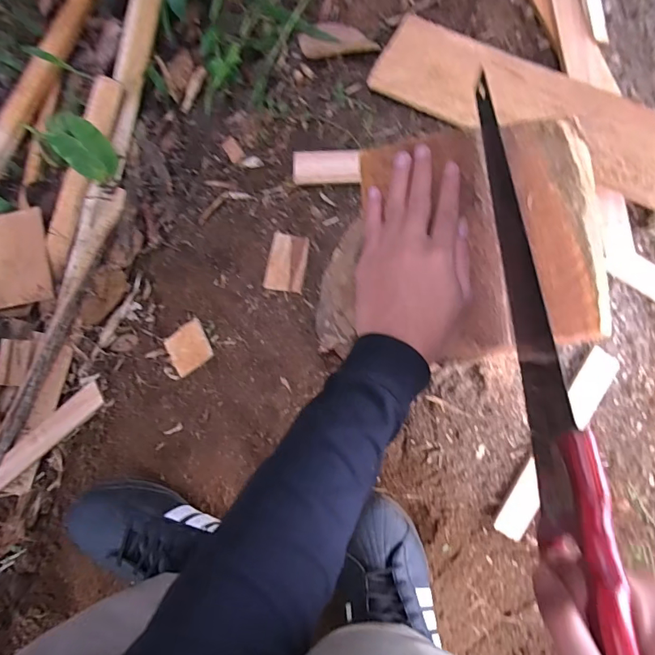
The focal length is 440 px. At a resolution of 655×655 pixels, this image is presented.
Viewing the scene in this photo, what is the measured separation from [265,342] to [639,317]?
48.6 centimetres

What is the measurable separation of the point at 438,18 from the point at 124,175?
0.500 metres

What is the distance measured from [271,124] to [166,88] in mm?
207

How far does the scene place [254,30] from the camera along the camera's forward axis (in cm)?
61.8

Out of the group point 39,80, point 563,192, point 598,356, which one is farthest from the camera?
point 39,80

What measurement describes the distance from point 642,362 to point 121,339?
71.7 centimetres

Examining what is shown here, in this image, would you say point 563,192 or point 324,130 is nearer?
point 563,192

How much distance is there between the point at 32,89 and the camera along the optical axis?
0.756 m

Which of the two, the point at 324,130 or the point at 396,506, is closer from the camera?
the point at 396,506

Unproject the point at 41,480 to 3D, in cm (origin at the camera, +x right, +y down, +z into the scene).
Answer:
(-42.5, 22.8, 65.5)

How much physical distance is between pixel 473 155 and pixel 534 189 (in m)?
0.058

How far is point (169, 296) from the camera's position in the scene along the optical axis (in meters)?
0.615

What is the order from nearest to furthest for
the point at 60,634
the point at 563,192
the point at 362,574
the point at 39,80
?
the point at 60,634 < the point at 563,192 < the point at 362,574 < the point at 39,80

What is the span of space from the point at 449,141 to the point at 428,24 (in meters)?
0.287

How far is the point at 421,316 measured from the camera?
329 millimetres

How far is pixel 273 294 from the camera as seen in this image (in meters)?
0.548

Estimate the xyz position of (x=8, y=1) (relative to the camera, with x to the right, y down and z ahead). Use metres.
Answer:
(-0.594, -0.607, 0.820)

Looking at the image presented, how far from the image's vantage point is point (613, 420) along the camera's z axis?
1.819 feet

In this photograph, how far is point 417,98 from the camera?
0.541 meters

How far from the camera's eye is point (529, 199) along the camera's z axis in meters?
0.363

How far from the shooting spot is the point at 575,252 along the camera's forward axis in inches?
14.16

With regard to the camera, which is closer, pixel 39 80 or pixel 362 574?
pixel 362 574

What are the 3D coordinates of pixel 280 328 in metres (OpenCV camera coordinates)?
(-0.058, 0.001, 0.543)
